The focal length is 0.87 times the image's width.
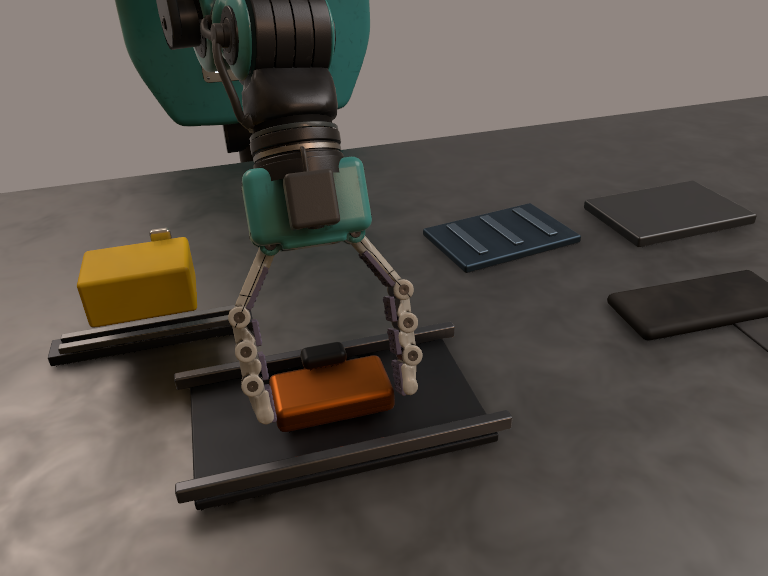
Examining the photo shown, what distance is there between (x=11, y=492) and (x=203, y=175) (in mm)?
577

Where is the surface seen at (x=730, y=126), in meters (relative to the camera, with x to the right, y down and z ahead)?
(0.549, -0.256, 1.059)

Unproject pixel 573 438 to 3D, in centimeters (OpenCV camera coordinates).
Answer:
(14.1, 11.2, 49.6)

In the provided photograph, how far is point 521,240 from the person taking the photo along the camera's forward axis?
0.732 metres

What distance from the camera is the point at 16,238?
2.653 feet

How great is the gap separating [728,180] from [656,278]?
0.979ft

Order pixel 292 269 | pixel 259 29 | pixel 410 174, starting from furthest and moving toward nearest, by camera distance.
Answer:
pixel 410 174 > pixel 292 269 > pixel 259 29

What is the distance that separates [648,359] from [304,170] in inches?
13.32

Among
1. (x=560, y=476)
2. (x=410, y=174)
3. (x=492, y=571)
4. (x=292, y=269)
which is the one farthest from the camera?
(x=410, y=174)

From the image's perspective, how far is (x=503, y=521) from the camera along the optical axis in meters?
0.436

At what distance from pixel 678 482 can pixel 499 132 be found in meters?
0.723

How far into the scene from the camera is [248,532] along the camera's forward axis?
0.435 meters

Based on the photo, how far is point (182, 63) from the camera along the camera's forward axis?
104.9 cm

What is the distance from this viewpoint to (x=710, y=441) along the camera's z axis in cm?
48.9

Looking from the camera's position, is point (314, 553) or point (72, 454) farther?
point (72, 454)

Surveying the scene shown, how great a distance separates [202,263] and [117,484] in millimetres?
315

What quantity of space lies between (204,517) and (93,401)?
16.9 centimetres

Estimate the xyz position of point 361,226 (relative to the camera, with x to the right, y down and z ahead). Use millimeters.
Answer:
(-16, -42, 460)

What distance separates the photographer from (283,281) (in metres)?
0.702

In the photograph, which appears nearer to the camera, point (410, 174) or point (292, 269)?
point (292, 269)

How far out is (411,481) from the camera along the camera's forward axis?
0.467 metres

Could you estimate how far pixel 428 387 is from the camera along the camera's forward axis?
539mm

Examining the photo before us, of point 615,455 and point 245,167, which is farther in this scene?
point 245,167
